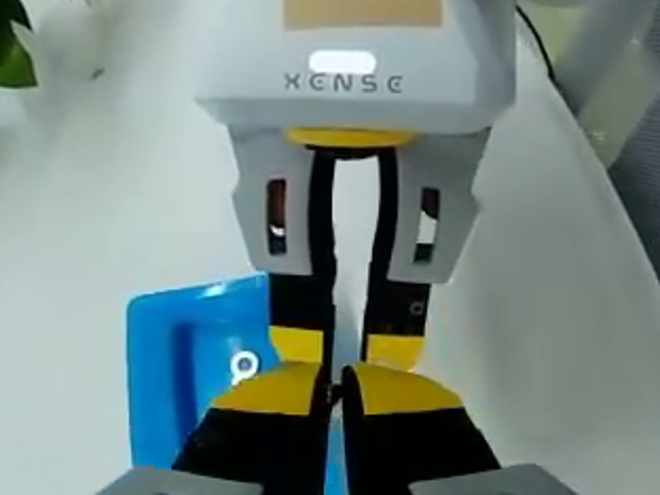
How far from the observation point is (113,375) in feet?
1.030

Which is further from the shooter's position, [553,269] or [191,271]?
[191,271]

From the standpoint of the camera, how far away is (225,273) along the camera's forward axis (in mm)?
336

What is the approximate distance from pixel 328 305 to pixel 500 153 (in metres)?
0.242

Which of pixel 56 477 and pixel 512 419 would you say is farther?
pixel 56 477

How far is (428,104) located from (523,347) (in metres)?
0.254

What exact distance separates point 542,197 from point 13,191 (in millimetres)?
536

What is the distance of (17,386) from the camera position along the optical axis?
1.046ft

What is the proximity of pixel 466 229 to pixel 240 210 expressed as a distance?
0.076 meters

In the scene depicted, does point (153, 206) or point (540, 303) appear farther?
point (153, 206)

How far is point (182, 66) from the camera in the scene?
17.58 inches

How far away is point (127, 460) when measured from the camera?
0.933 feet

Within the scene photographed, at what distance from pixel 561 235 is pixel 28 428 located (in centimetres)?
46.0

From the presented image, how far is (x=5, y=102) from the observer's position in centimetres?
49.1

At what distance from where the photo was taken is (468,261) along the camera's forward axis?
0.306 m

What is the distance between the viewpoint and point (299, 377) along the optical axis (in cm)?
11.2

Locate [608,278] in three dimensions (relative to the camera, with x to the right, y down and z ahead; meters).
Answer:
(0.199, 0.031, 0.279)

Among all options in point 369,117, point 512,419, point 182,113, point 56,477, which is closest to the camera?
point 369,117

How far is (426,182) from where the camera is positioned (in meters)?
0.136

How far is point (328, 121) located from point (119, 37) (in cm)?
57.3

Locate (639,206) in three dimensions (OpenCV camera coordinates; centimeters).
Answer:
(28.5, -2.4, 33.9)

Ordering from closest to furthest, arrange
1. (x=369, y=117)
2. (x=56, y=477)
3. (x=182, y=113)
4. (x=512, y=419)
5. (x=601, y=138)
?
(x=369, y=117), (x=512, y=419), (x=56, y=477), (x=601, y=138), (x=182, y=113)

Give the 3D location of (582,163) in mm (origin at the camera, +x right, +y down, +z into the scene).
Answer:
(207, -60, 319)
